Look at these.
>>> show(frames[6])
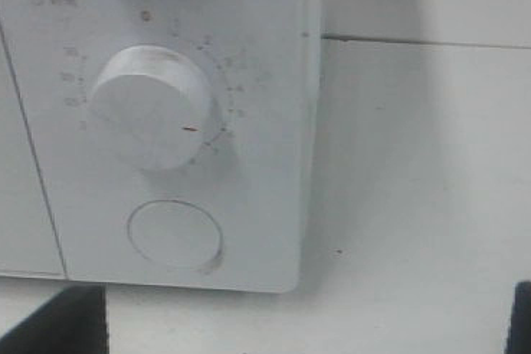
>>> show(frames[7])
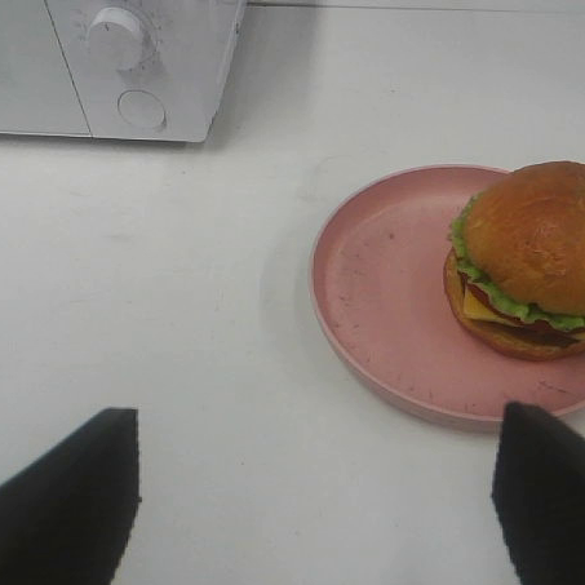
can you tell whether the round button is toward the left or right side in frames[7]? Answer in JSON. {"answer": "left"}
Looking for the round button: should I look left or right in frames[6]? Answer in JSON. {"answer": "left"}
